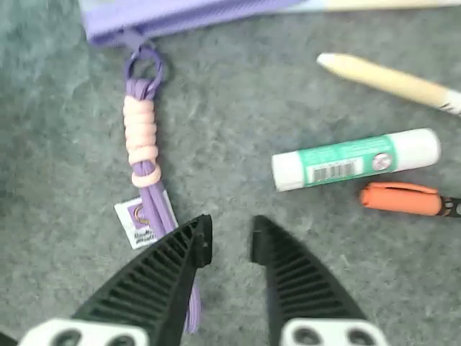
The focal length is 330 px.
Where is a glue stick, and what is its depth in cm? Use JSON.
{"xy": [356, 158], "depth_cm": 16.7}
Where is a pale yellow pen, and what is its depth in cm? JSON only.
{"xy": [388, 79], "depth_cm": 17.2}
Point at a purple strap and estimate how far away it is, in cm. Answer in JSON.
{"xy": [140, 138], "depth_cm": 17.3}
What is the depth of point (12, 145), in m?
0.185
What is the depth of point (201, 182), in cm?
18.8
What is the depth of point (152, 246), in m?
0.110
